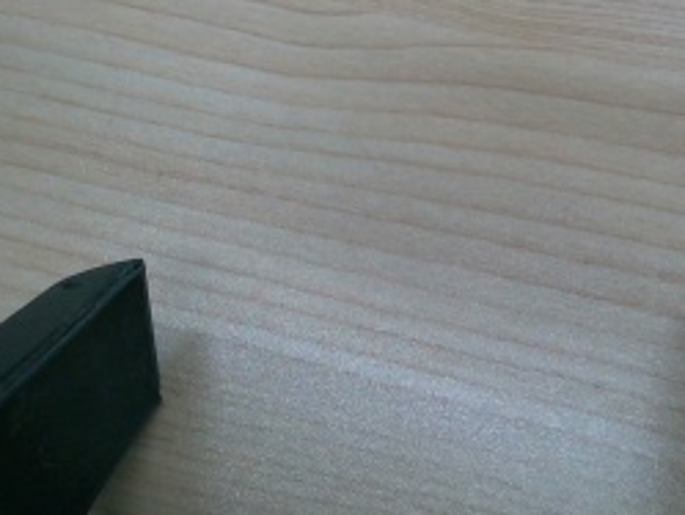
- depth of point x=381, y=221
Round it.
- About 12 cm
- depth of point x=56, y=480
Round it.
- About 7 cm
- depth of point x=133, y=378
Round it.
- About 8 cm
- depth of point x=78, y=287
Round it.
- About 8 cm
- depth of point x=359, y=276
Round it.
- About 12 cm
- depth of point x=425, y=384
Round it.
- About 11 cm
